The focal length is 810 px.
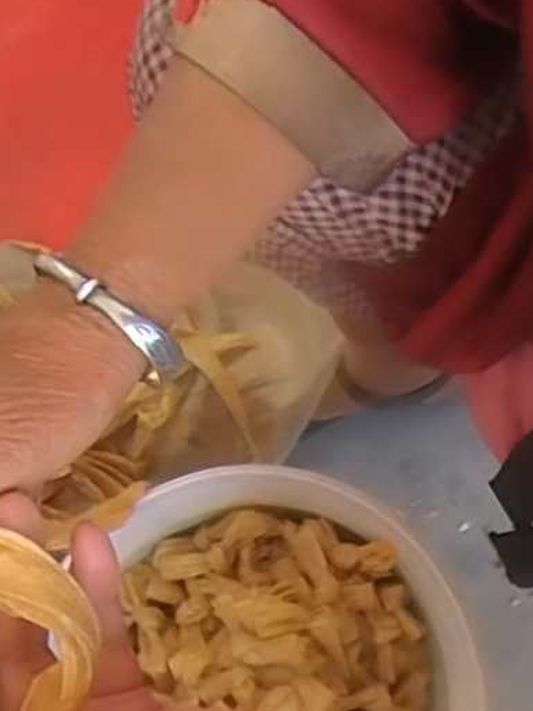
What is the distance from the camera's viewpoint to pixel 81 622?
19.9 cm

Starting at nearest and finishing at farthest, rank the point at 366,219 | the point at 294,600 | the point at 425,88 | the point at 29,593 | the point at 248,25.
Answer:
1. the point at 29,593
2. the point at 248,25
3. the point at 425,88
4. the point at 366,219
5. the point at 294,600

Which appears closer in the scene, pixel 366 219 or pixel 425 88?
pixel 425 88

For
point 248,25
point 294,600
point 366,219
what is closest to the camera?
point 248,25

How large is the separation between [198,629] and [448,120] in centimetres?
34.8

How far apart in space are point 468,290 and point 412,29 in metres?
0.148

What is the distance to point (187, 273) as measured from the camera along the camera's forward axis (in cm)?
26.4

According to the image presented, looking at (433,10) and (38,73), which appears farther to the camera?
(38,73)

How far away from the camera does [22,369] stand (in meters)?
0.225

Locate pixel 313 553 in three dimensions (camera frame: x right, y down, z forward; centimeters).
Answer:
(3.0, 12.6, 50.6)

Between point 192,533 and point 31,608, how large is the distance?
36.2 cm

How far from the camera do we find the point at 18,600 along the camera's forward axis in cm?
19.8

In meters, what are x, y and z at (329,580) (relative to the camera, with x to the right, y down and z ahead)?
(0.039, 0.142, 0.498)

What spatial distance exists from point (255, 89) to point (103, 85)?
73.6 cm

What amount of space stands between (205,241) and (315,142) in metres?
0.057

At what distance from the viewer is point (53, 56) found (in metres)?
0.913

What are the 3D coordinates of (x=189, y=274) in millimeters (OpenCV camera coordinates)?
(-24, -25, 265)

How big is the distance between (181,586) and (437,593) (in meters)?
0.174

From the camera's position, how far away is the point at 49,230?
3.212 ft

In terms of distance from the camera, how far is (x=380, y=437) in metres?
0.748

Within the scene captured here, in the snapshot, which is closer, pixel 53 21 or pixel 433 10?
pixel 433 10

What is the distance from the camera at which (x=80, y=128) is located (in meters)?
0.950

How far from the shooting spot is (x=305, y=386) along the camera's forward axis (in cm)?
68.4
